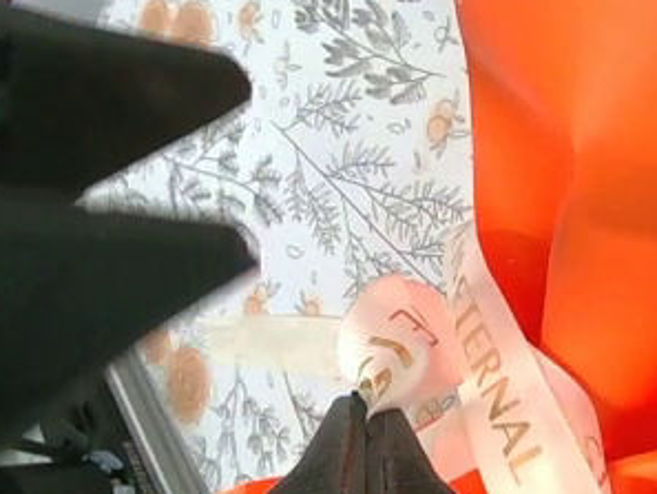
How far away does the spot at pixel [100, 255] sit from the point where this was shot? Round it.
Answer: 7 in
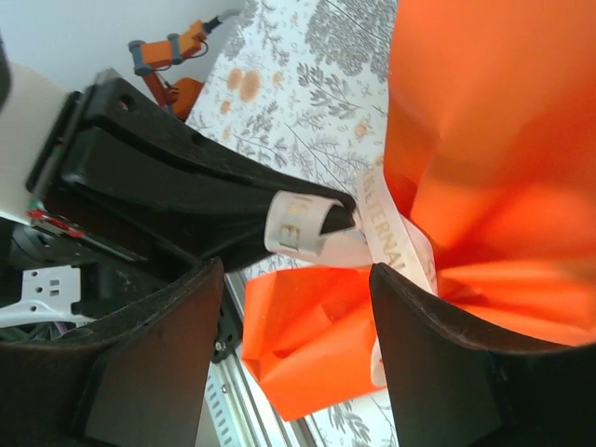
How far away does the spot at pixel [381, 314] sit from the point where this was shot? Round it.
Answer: 5 in
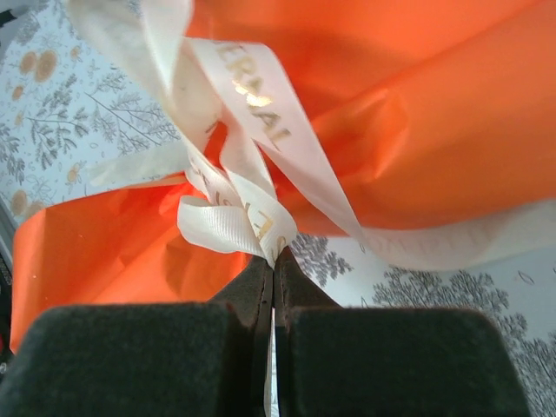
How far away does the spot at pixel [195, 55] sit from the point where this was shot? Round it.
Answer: 5 in
